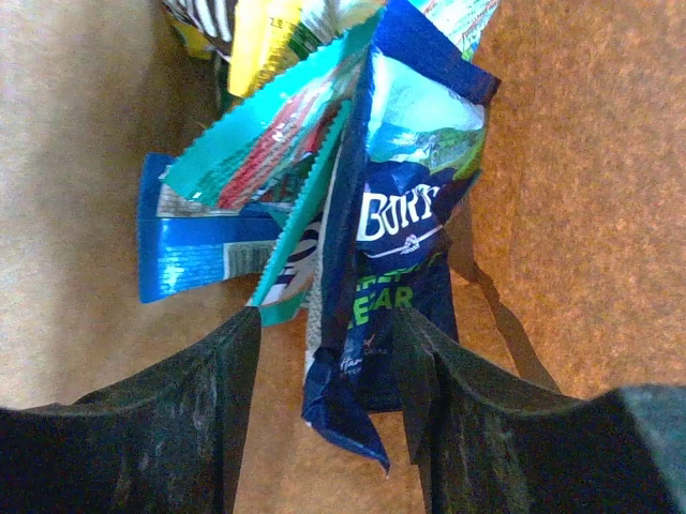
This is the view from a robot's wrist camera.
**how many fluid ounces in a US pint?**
16 US fluid ounces

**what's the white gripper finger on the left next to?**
That finger is black, not white; it's next to the wrappers.

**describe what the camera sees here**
Two dark gripper fingers are around a crumpled snack packet, with other colorful wrappers bunched behind it over a brown surface.

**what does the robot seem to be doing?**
It seems to be picking up a packet from a bunch of wrappers.

**quick check: the glossy dark blue foil packet at pixel (399, 236) or the point at (215, 472) closer to cam? Use a full sentence.**
In the comparison between the glossy dark blue foil packet at pixel (399, 236) and the point at (215, 472), the closer to the camera is the point at (215, 472).

**Check if the point at (182, 38) is closer to camera than the teal-green saw-edged packet at pixel (257, 150). True or false?**
False.

